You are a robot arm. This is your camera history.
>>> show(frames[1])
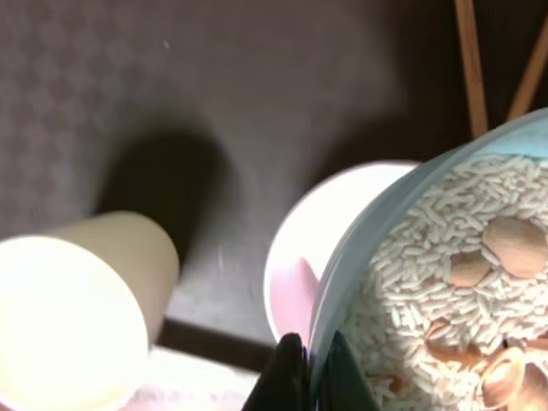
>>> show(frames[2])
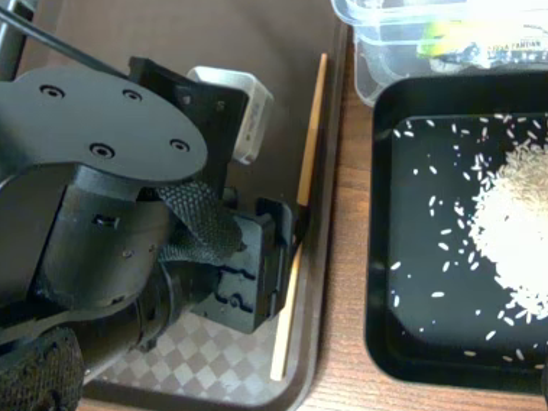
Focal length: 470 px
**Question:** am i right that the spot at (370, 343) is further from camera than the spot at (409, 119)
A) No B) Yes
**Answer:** A)

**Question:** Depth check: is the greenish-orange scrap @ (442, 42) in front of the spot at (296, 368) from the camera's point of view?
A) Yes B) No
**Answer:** A)

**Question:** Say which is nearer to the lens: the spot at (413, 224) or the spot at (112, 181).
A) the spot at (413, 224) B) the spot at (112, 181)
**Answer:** B)

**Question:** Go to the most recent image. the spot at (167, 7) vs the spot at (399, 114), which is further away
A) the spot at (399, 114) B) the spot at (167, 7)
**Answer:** B)

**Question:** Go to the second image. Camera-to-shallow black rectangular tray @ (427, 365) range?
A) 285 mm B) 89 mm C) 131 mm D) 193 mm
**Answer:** A)

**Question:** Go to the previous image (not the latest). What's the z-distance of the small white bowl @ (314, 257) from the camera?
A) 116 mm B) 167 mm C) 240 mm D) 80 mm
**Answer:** C)

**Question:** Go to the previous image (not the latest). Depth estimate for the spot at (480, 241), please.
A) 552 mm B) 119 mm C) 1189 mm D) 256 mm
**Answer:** B)

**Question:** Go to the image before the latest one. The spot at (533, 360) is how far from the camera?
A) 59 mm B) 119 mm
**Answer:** B)

